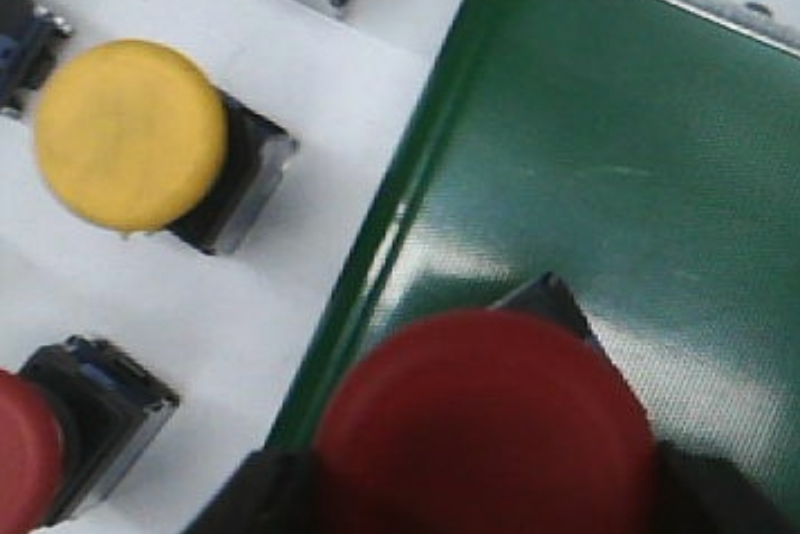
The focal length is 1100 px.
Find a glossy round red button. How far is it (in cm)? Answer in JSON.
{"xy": [487, 447], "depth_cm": 12.0}
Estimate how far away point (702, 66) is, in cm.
22.3
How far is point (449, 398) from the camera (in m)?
0.120
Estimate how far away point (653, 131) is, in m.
0.223
